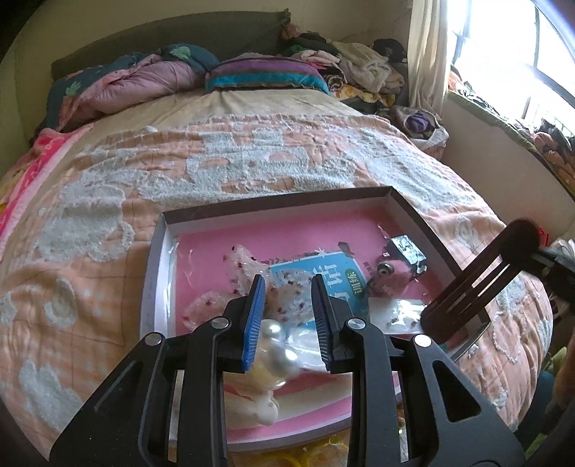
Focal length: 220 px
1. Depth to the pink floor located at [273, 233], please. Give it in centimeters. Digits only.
25
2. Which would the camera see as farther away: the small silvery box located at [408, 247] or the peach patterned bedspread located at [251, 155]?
peach patterned bedspread
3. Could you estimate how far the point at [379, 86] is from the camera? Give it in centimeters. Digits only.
127
